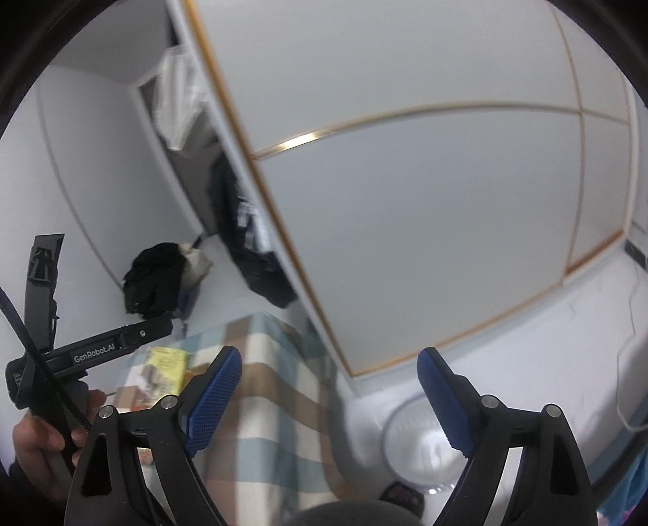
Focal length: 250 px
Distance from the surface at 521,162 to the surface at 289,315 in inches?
40.6 inches.

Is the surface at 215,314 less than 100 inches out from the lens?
Yes.

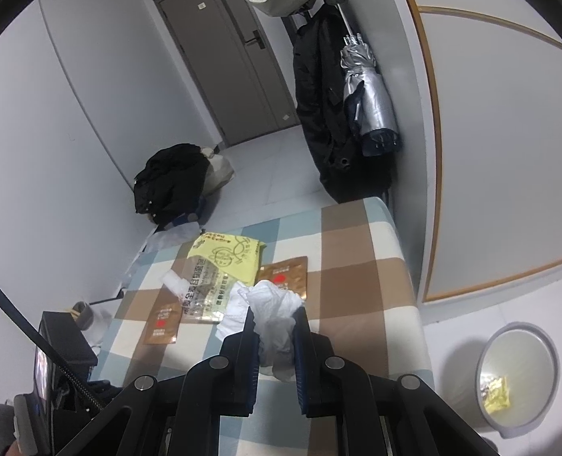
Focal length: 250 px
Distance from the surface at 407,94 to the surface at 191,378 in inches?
14.6 inches.

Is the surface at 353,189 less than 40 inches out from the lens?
Yes.

